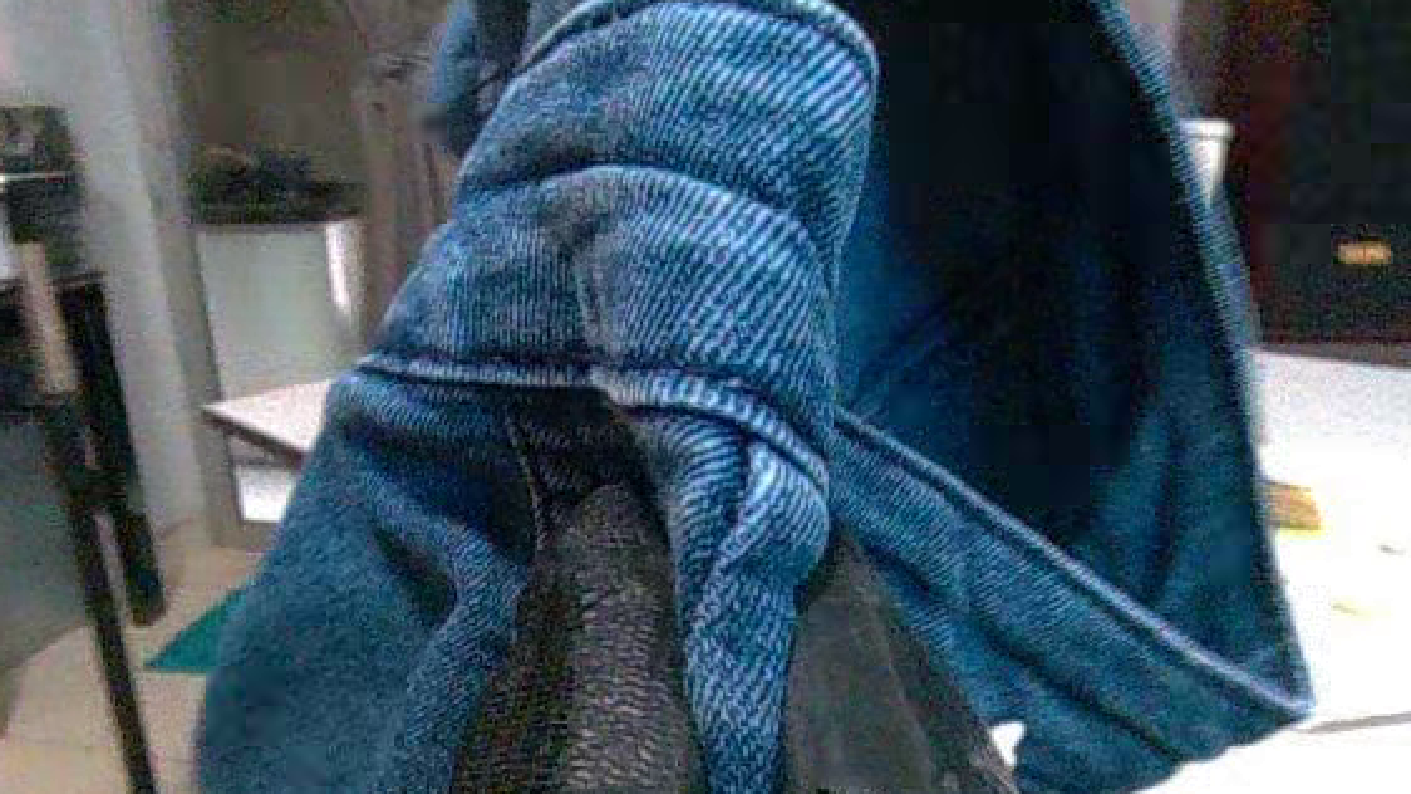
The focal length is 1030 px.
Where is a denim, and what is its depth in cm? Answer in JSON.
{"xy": [754, 275], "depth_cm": 7.4}
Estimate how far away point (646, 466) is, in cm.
7.7
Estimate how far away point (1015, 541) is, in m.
0.10
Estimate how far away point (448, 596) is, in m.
0.11
